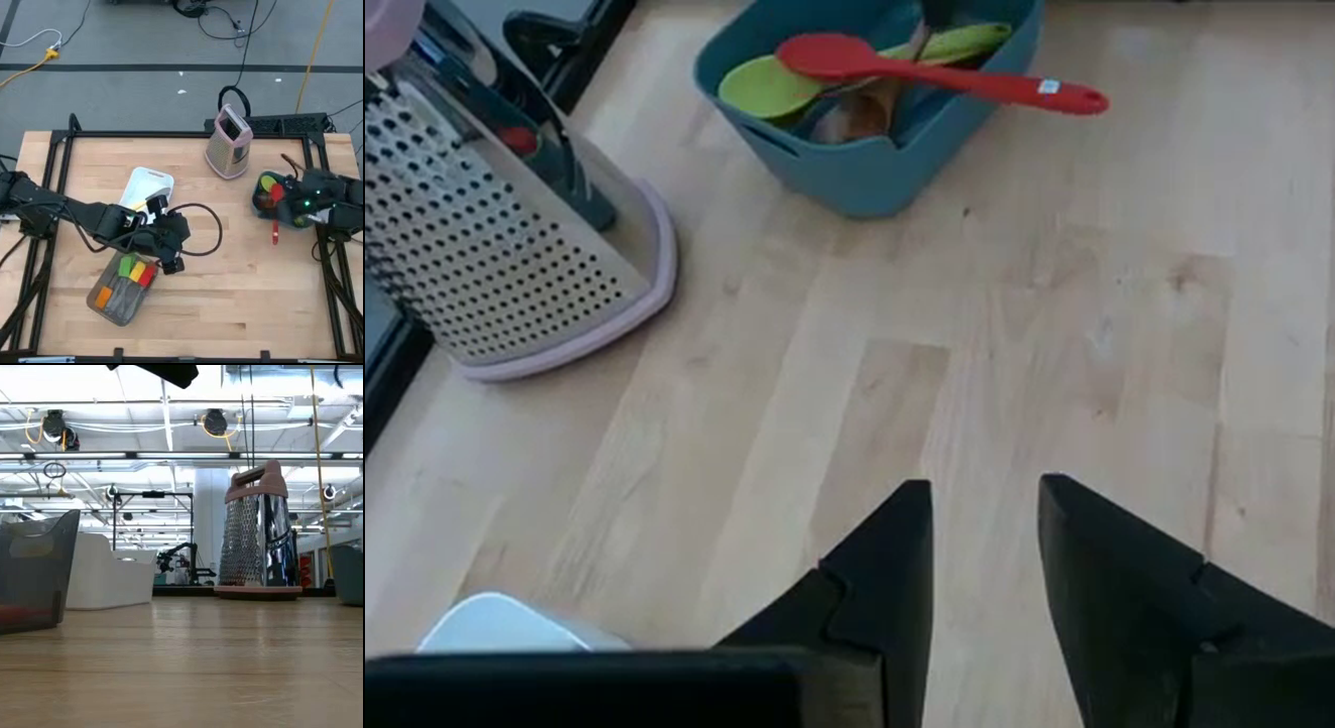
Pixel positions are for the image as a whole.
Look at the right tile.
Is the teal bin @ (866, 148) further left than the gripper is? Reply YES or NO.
YES

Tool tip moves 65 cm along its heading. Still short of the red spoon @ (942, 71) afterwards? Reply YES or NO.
NO

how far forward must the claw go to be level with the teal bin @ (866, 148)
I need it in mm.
293 mm

